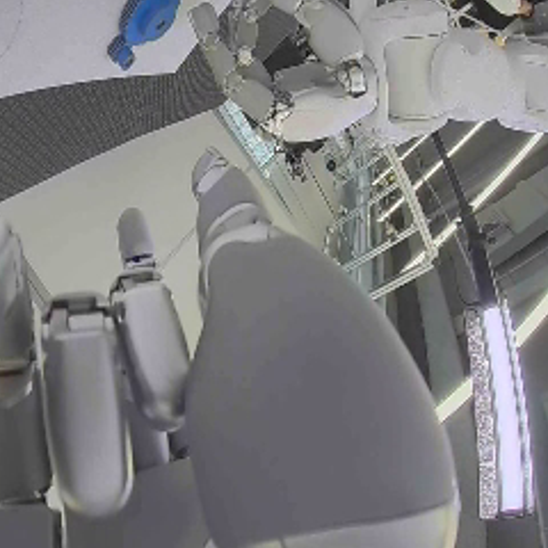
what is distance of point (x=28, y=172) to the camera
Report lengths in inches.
10.1 in.
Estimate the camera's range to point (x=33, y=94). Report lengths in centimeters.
Roughly 18.0 cm from the viewpoint.
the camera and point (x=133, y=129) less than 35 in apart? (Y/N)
Y
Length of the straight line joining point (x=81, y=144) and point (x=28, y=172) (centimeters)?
Best guess: 8.0 cm.
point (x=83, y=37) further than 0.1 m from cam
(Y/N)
Y
